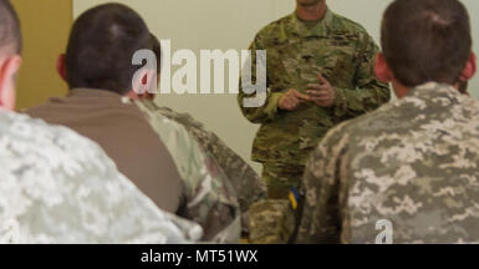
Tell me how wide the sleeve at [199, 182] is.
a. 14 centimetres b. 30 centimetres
a
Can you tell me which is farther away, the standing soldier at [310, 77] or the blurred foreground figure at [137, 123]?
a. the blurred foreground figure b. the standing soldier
b
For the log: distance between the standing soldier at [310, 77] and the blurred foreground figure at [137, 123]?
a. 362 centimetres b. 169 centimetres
b
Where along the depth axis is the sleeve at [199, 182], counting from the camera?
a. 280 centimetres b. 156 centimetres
a
